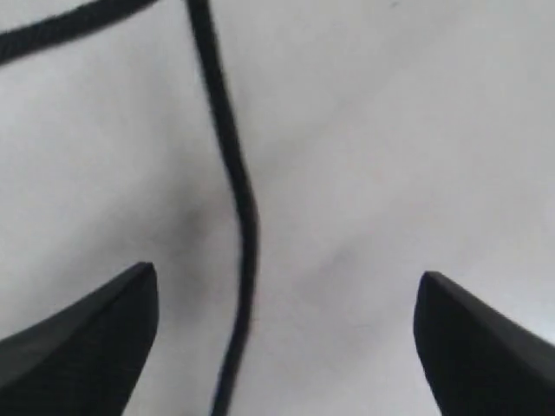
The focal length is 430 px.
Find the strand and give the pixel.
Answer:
(247, 235)

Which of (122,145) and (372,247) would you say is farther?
(372,247)

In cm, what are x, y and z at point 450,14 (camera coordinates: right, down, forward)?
(6.2, -6.4, 15.5)

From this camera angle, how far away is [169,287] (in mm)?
156

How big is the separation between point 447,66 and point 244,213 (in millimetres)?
94

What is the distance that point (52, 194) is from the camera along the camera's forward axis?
134mm

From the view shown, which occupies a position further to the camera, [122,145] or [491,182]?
[491,182]

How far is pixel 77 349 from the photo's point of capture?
0.257 ft

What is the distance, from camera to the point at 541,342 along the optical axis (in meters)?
0.08

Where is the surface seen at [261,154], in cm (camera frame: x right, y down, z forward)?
(-0.5, -1.3, 15.1)

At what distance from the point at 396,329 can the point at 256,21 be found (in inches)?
5.71

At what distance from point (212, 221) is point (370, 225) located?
0.07 m

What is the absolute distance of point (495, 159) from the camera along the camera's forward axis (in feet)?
0.60

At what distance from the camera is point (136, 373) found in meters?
0.11

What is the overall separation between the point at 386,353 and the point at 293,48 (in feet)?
0.46

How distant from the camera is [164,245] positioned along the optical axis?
0.493 feet

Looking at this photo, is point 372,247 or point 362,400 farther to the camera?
point 362,400

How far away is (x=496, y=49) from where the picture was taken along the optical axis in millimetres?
166
